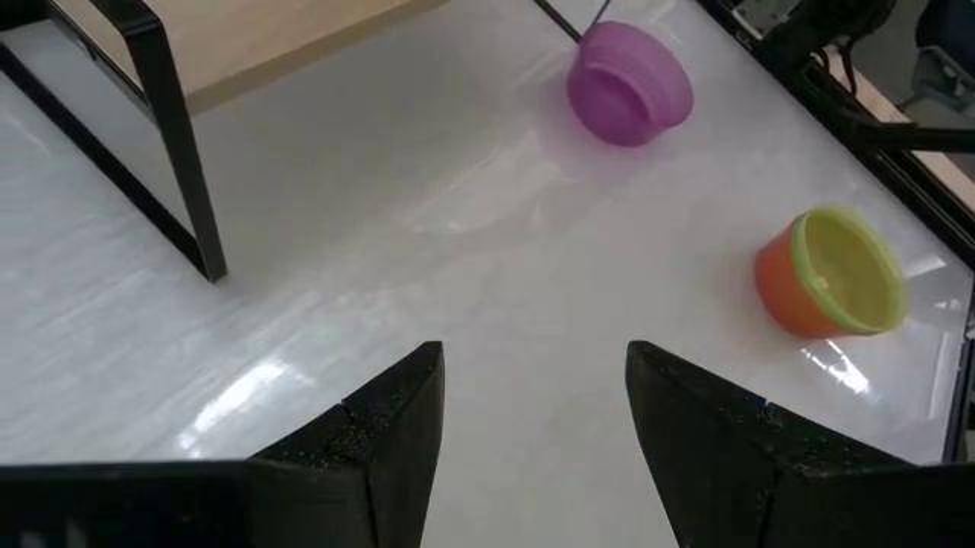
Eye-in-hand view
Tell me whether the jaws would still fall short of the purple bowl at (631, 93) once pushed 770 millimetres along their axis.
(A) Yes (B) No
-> B
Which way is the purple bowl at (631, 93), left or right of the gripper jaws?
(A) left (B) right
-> B
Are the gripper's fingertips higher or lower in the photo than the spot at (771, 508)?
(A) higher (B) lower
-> A
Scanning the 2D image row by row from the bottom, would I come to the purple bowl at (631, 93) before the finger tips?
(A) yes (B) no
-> B
